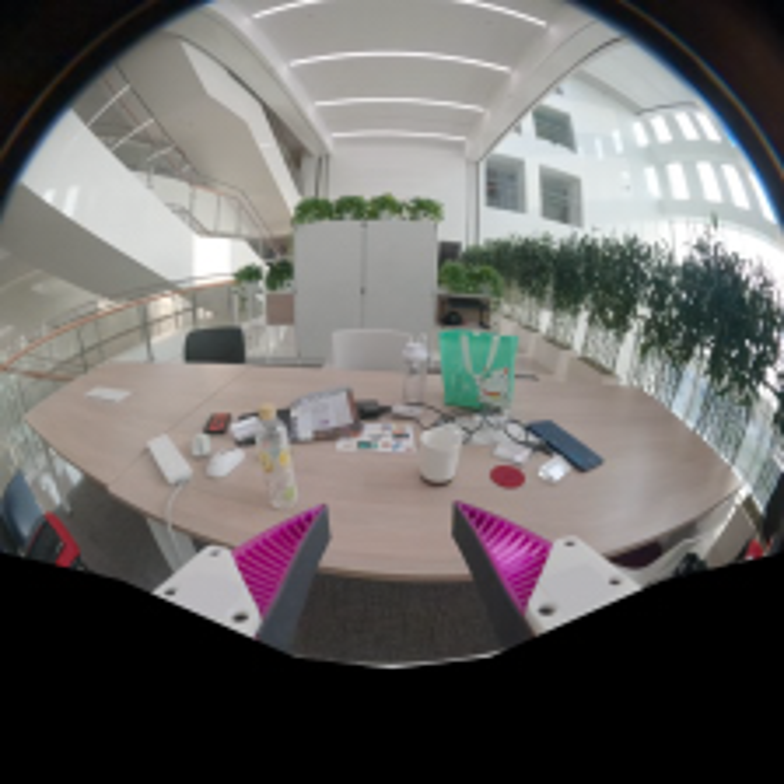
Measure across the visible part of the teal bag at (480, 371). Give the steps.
True size ≈ 23.9 cm
Edge pixels: (442, 371), (512, 371)
Apparent size = 512 − 442 = 70 px
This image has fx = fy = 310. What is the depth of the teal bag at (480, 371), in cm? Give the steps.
Depth = focal length × true size ÷ apparent size = 310 × 23.9 ÷ 70 = 105.8 cm
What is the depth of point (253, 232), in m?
5.757
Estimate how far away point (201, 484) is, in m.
0.603
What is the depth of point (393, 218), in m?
3.048
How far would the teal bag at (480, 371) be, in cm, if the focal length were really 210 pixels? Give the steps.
Depth = focal length × true size ÷ apparent size = 210 × 23.9 ÷ 70 = 71.7 cm
